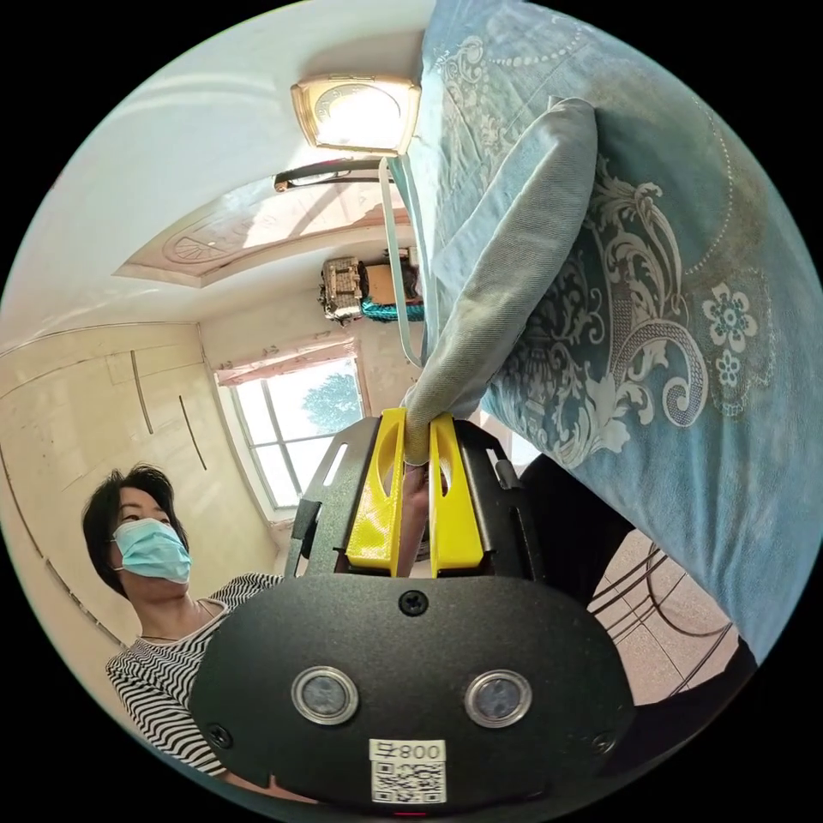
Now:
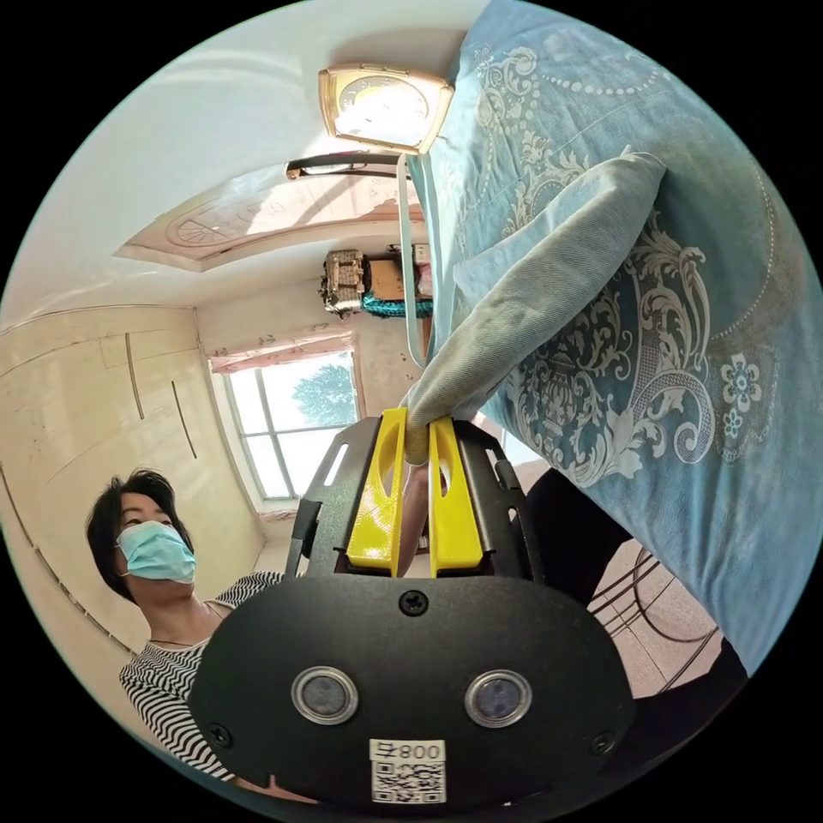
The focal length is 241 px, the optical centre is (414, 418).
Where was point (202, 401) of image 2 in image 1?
[210, 414]
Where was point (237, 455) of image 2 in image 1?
[246, 466]
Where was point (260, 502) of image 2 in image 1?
[271, 511]
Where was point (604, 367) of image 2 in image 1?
[578, 333]
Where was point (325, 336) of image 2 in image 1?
[327, 344]
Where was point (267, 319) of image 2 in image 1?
[270, 330]
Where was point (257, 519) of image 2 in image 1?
[269, 528]
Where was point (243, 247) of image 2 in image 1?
[241, 260]
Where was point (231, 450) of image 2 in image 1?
[241, 460]
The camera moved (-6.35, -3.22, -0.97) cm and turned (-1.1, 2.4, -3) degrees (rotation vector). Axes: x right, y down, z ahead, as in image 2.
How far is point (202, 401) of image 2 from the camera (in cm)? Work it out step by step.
Same point in image 1: (210, 414)
Lens distortion: too large to triangulate
Depth ≈ 352.5 cm
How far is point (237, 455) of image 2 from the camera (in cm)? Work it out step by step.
Same point in image 1: (246, 466)
Lens distortion: too large to triangulate
Depth ≈ 438.6 cm
